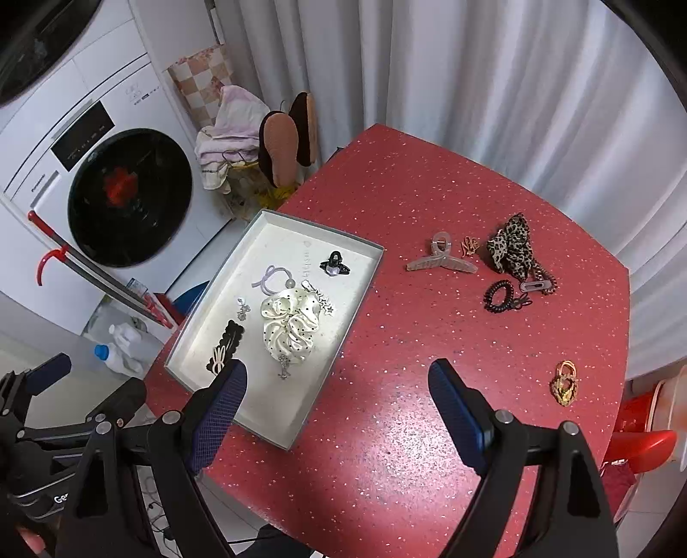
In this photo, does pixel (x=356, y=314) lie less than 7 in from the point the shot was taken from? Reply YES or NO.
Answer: NO
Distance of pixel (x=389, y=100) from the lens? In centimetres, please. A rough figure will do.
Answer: 53 cm
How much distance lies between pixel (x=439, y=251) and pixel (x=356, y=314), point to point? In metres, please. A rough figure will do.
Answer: 0.16 m
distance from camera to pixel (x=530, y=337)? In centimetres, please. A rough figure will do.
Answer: 32 cm
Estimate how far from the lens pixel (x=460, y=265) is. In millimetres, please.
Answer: 354 mm
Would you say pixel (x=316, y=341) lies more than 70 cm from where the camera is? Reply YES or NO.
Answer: NO
